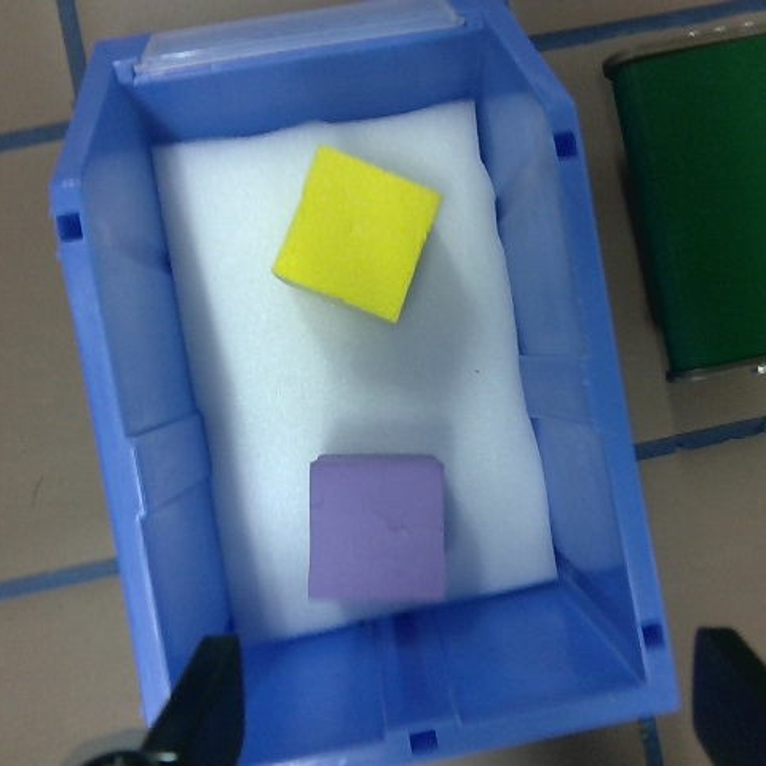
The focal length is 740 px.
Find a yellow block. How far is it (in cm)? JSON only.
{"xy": [358, 233], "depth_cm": 33.4}
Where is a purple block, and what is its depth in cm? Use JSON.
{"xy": [379, 527], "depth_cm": 33.2}
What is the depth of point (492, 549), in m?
0.395
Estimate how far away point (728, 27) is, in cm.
41.0
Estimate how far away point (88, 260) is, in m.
0.279
